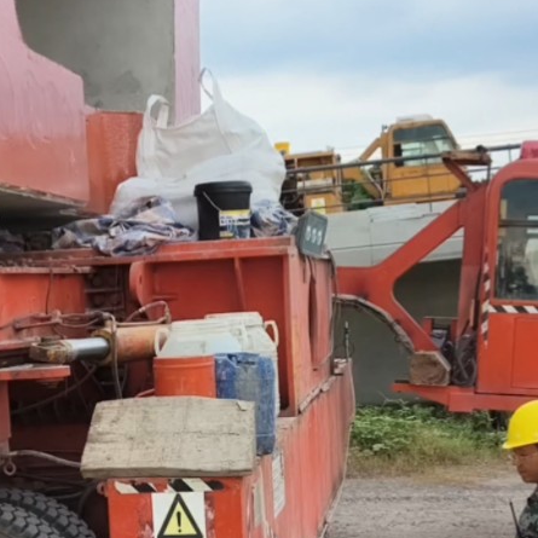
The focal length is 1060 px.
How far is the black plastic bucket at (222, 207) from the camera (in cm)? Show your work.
Edge pixels: (218, 181), (218, 239)
Physical size ~ 27.4 cm
Apparent size = 239 - 181 = 58 px
Distance = focal length * physical size / apparent size = 1060 * 27.4 / 58 = 500.8 cm
